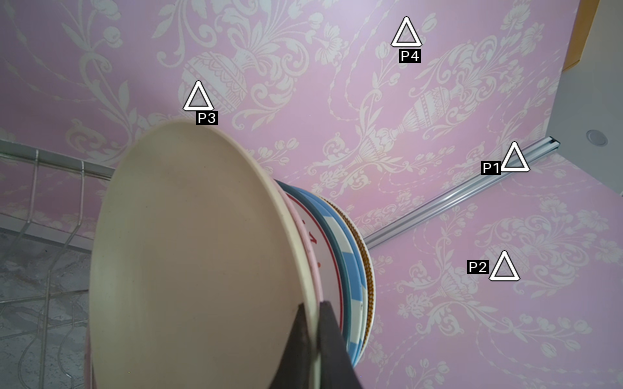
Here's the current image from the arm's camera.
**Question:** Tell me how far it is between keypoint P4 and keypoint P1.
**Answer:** about 51.1 cm

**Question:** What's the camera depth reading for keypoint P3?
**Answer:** about 31.8 cm

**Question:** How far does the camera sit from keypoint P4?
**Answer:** about 33.0 cm

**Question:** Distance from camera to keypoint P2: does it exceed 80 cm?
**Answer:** no

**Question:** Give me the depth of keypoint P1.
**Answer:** about 59.8 cm

